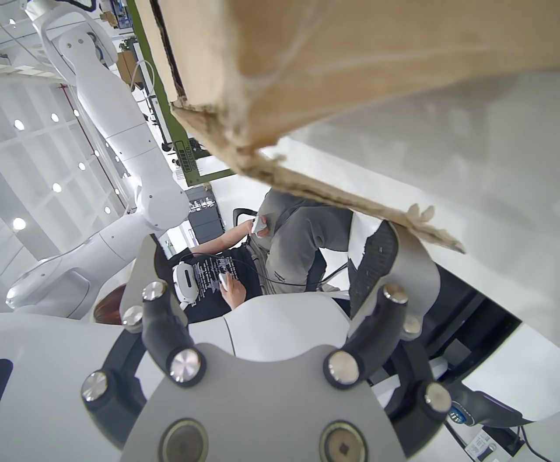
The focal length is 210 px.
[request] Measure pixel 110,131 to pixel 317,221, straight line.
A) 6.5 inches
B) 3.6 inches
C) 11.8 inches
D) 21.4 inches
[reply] D
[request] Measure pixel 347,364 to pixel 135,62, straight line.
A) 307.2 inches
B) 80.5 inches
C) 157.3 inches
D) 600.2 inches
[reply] B
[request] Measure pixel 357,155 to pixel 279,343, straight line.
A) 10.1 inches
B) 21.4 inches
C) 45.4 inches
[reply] A
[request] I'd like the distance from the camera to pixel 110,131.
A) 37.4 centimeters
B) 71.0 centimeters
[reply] A
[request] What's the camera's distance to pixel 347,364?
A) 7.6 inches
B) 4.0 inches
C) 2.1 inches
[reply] C
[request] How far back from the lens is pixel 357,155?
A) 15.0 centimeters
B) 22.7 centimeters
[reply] B
